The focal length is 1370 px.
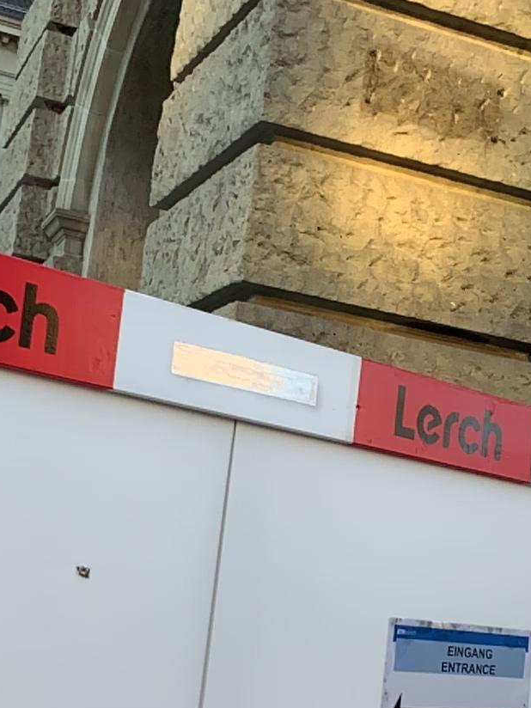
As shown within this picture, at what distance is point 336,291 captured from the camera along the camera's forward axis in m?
4.32

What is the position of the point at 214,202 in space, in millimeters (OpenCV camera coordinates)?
(-166, -492, 4498)

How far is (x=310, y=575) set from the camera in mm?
2219

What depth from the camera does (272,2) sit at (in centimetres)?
445

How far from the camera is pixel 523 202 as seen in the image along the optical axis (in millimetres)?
4622

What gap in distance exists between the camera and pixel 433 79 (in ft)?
14.9

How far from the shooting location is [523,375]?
4.60 metres

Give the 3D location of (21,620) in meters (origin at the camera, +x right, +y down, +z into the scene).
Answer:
(-0.33, 0.36, 1.84)

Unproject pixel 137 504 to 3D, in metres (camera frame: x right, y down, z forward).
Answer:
(-0.19, 0.22, 1.99)

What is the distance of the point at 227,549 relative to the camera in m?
2.10

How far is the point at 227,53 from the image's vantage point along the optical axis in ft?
15.5

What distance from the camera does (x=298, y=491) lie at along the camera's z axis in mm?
2201
